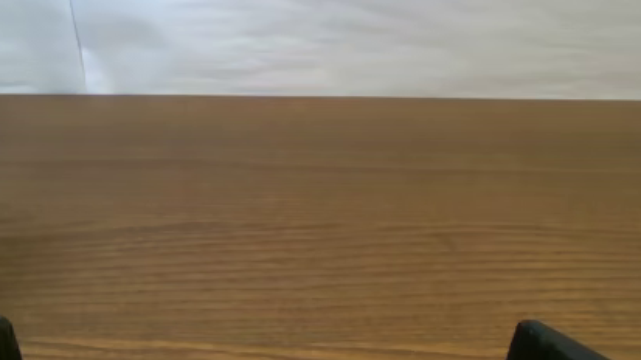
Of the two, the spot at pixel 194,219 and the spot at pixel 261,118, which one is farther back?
spot at pixel 261,118

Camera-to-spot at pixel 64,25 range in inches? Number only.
22.3

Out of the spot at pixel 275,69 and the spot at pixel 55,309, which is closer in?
spot at pixel 55,309

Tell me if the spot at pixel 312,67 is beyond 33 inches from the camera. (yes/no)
No

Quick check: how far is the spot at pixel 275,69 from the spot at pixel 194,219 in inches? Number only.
10.6

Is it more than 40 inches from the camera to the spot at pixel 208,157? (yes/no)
No

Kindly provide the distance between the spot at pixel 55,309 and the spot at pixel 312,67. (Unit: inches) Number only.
16.1

